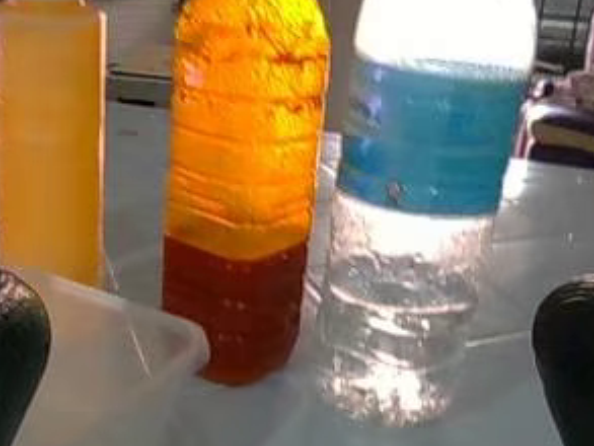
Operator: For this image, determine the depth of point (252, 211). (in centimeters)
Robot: 34.8 cm.
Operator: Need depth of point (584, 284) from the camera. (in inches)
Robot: 3.9 in.
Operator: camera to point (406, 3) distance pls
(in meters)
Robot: 0.307 m.
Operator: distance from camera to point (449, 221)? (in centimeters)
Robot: 32.3 cm.
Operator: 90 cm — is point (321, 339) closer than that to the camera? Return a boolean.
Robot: True
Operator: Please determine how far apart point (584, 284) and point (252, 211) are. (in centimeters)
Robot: 25.5 cm.
